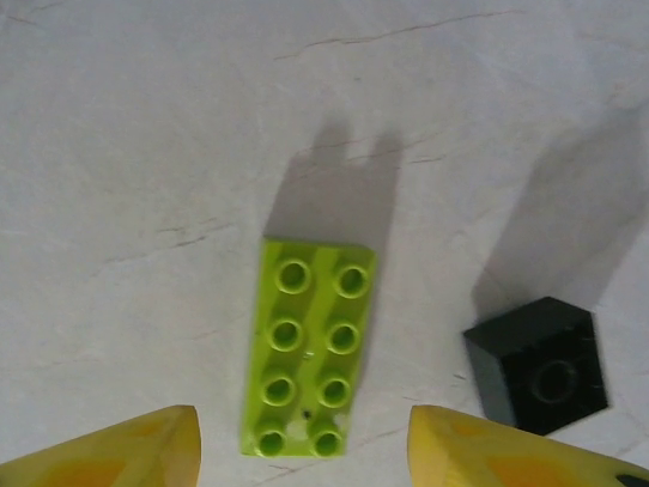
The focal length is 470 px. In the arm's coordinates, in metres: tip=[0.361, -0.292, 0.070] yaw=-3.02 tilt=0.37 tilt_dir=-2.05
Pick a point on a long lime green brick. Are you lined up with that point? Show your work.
Long lime green brick: pixel (310, 346)
Where the gripper would land: (273, 362)
Offset right in the image ≈ 0.010 m
Offset up in the image ≈ 0.004 m
Image right, in the arm's axes = (cos(yaw), sin(yaw)) = (cos(-3.02), sin(-3.02)) = (-0.993, -0.121)
Image up, in the arm's axes = (-sin(yaw), cos(yaw)) = (0.121, -0.993)
Move = offset right × image right + offset up × image up = 0.010 × (-0.993, -0.121) + 0.004 × (0.121, -0.993) = (-0.009, -0.005) m
New position = tip + move = (0.361, -0.292) + (-0.009, -0.005) = (0.352, -0.297) m
Distance to move = √((-0.009)² + (-0.005)²) = 0.010 m
Lined up (within 0.02 m)? 0.010 < 0.02, so yes
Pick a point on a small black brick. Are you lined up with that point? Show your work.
Small black brick: pixel (539, 364)
Where the gripper would land: (273, 362)
Offset right in the image ≈ 0.073 m
Offset up in the image ≈ -0.002 m
Image right, in the arm's axes = (cos(yaw), sin(yaw)) = (cos(-3.02), sin(-3.02)) = (-0.993, -0.121)
Image up, in the arm's axes = (-sin(yaw), cos(yaw)) = (0.121, -0.993)
Move = offset right × image right + offset up × image up = 0.073 × (-0.993, -0.121) + (-0.002) × (0.121, -0.993) = (-0.073, -0.007) m
New position = tip + move = (0.361, -0.292) + (-0.073, -0.007) = (0.288, -0.299) m
Distance to move = √((-0.073)² + (-0.007)²) = 0.073 m
Lined up (within 0.02 m)? 0.073 ≥ 0.02, so no
